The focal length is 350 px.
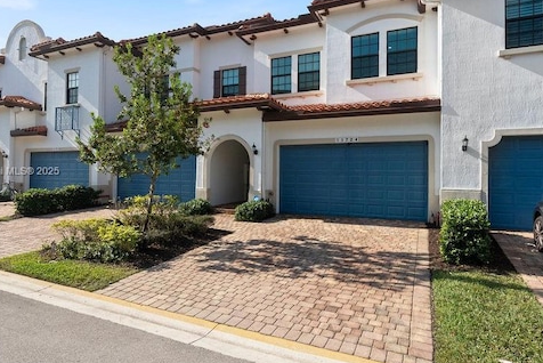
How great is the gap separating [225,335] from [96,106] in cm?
1653

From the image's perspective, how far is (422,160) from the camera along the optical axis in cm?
1173

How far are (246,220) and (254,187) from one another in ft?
5.91

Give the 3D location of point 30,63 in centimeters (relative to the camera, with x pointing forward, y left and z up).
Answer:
(2104, 1458, 717)

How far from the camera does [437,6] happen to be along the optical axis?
11.5m

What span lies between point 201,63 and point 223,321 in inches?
590

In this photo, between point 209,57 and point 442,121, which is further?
point 209,57

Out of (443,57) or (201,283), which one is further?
(443,57)

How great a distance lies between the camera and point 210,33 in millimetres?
16655

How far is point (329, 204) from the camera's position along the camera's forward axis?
13.1 meters

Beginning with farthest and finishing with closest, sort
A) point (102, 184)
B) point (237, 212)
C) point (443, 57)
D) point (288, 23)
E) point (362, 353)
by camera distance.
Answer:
1. point (102, 184)
2. point (288, 23)
3. point (237, 212)
4. point (443, 57)
5. point (362, 353)

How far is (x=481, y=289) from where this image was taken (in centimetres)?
571

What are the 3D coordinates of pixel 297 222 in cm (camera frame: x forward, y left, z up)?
(1200, -89, -138)

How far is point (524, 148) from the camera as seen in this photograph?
9946mm

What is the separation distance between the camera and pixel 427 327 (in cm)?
459

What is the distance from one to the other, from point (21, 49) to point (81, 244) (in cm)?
1986

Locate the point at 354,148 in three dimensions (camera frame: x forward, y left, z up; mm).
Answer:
(12679, -3044, 1205)

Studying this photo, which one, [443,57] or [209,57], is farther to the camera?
[209,57]

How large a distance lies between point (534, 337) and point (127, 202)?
389 inches

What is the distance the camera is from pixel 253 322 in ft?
15.7

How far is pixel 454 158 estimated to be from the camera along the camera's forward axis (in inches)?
408

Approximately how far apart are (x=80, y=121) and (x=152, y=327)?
16.5m

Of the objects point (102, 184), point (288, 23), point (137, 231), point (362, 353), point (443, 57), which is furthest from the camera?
point (102, 184)
